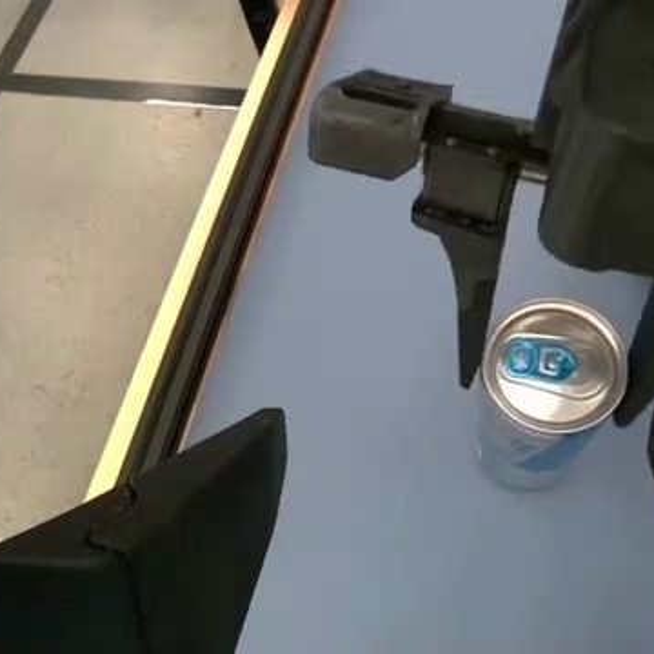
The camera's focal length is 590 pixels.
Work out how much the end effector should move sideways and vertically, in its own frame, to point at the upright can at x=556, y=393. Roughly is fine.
0.04 meters to the right, then 0.04 meters down

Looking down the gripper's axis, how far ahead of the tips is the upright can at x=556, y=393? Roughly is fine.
0.10 meters

